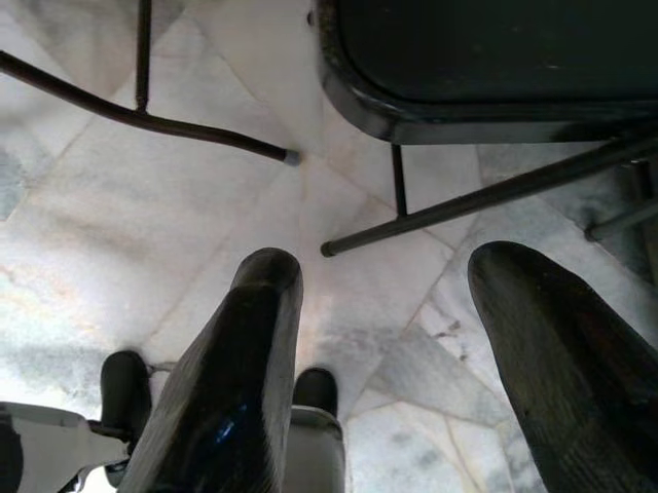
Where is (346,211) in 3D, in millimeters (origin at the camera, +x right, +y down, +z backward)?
(32, -50, -671)

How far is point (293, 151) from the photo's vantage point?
68.2cm

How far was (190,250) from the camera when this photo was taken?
0.662m

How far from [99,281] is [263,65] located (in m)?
0.447

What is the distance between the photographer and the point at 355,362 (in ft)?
2.100

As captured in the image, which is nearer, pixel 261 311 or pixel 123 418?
pixel 261 311

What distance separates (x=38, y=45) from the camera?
0.705 m

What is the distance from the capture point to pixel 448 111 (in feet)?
0.845

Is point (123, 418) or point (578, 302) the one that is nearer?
point (578, 302)

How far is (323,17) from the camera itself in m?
0.265

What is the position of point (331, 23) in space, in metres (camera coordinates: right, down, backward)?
(0.003, -0.139, -0.260)

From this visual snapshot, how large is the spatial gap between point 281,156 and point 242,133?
0.276 feet

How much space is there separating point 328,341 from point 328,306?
0.054 meters

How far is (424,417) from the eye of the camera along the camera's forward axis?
627 millimetres

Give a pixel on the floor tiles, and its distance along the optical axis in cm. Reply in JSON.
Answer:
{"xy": [123, 225], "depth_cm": 66.7}

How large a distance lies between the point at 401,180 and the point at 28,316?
612 mm

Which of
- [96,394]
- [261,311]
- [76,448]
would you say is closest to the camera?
[261,311]

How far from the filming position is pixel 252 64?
2.305 feet
